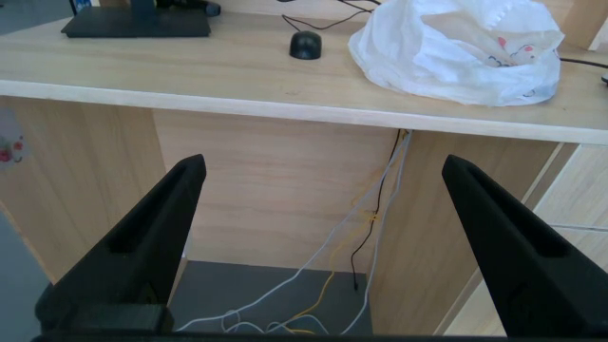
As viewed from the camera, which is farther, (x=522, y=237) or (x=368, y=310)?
(x=368, y=310)

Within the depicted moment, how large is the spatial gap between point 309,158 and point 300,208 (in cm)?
23.0

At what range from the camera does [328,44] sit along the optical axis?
573 mm

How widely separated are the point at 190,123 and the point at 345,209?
2.000ft

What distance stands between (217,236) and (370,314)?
0.701m

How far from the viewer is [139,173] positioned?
2.961 feet

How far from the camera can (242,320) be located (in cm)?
120.9

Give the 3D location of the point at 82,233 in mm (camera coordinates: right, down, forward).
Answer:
(-493, 123, 688)

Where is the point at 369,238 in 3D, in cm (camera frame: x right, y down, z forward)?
(26.4, 23.9, 121.7)

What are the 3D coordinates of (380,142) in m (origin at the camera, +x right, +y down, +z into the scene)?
(0.243, -0.109, 0.956)

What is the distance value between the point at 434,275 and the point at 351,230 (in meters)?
0.476

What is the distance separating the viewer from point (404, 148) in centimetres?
94.2

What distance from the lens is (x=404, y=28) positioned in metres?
0.392

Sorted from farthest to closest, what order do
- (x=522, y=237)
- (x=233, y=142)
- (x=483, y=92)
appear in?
(x=233, y=142) > (x=483, y=92) > (x=522, y=237)

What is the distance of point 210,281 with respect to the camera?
4.263ft

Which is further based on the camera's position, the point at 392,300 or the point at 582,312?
the point at 392,300

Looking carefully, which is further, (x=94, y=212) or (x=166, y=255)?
(x=94, y=212)

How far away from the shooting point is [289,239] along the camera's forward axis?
1.270 meters

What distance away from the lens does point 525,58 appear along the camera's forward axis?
490 millimetres

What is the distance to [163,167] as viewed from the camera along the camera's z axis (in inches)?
41.61

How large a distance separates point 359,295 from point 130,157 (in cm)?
99.5

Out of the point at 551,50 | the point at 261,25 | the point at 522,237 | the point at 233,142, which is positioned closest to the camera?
the point at 522,237

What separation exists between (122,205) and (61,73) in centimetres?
53.2
